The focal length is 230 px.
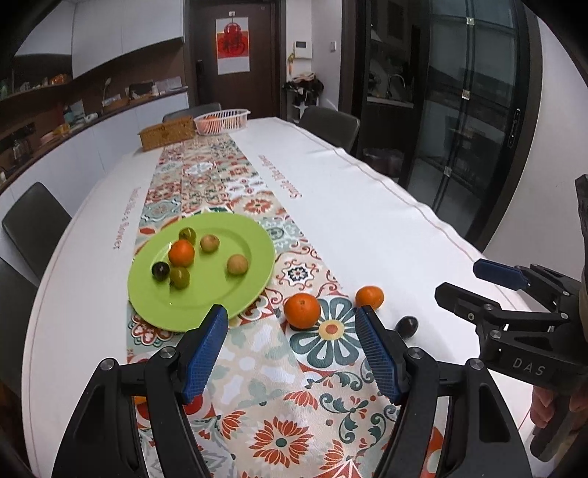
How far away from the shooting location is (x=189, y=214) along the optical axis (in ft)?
1.327

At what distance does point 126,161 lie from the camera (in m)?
0.741

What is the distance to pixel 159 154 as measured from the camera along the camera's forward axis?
2.403 ft

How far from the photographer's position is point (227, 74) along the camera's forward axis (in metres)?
1.701

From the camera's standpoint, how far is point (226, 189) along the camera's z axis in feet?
1.554

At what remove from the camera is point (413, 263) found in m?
0.314

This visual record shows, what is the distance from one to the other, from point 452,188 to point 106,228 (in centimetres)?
158.8

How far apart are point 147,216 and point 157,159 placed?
0.427 meters

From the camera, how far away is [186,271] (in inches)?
10.75

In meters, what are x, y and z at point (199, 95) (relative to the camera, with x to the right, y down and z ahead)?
(-0.924, -1.555, 1.738)

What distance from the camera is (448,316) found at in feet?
0.793

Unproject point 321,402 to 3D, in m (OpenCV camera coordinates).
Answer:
(0.029, 0.147, 0.181)

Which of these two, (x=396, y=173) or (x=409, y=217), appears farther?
(x=396, y=173)

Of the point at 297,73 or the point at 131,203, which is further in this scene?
the point at 297,73

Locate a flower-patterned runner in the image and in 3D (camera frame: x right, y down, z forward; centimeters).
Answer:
(257, 368), at (-3.5, 12.1, 20.8)

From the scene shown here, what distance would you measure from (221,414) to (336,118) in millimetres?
855

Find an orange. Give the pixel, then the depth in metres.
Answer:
(302, 311), 0.225 metres

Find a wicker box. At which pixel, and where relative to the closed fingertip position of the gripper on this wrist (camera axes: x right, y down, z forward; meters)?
[166, 133], offset (-0.548, -0.546, 0.656)

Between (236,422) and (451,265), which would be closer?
(236,422)

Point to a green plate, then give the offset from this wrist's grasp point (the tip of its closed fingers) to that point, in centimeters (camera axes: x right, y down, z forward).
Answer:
(221, 294), offset (-8.7, 2.1, 13.7)

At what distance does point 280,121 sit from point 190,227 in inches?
35.87

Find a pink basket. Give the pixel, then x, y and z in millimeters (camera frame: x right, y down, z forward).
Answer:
[221, 120], at (-300, -560, 826)
